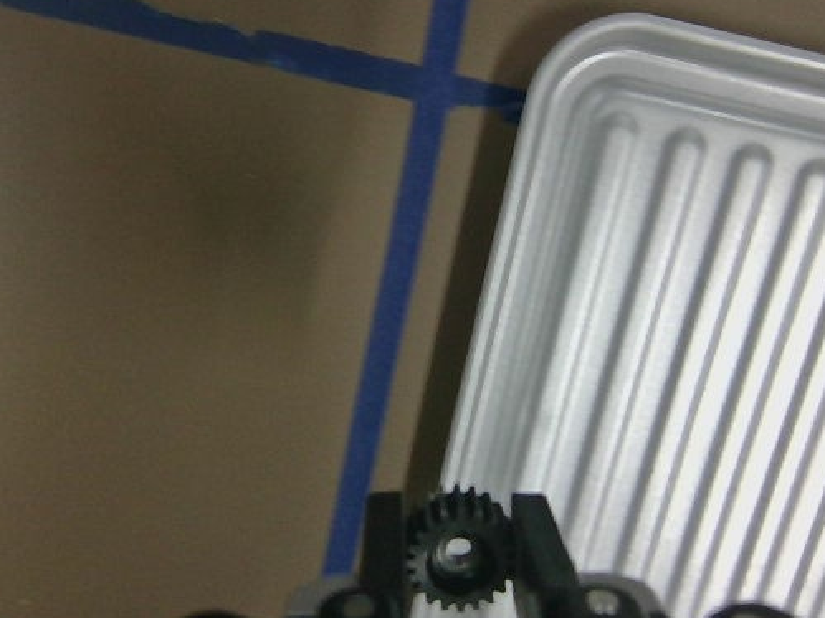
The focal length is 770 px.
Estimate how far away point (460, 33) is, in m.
0.23
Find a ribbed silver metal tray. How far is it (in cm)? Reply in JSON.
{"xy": [696, 366], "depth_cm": 24.2}
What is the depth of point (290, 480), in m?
0.25
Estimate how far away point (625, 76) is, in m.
0.22
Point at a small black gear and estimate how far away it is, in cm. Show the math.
Pixel: (460, 542)
Edge pixels: (458, 608), (462, 493)
Span in the image = sqrt((462 - 458)^2 + (608 - 493)^2) = 115 px
Physical span ≈ 2.1 cm
Depth = focal length * physical span / span in the image = 770 * 2.1 / 115 = 14.1 cm
